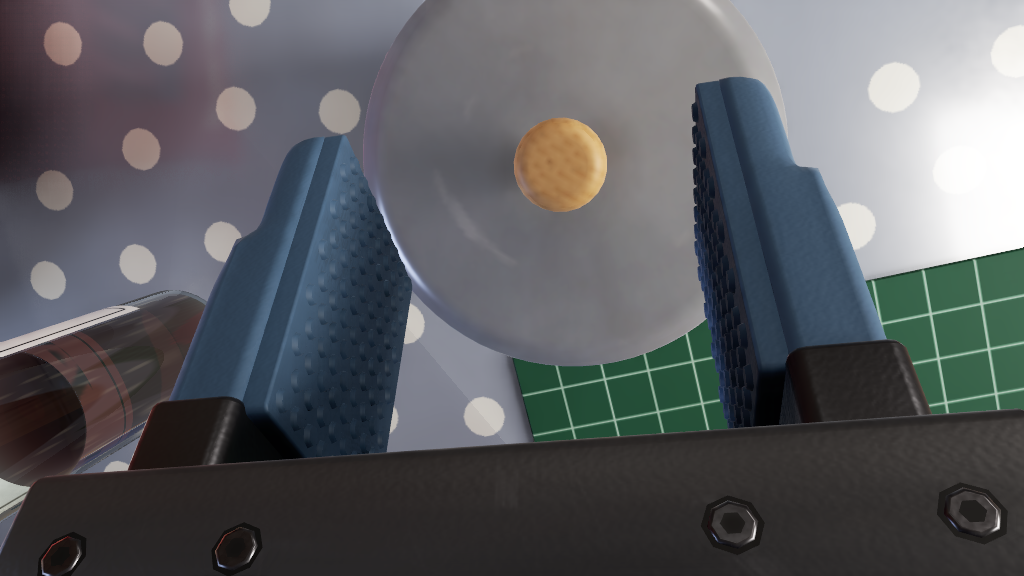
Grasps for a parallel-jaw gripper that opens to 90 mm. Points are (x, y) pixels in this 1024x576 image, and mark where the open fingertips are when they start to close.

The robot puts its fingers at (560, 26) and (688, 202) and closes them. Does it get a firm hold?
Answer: No

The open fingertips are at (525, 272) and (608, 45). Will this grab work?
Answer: Yes

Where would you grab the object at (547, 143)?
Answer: [[541, 73], [588, 250]]

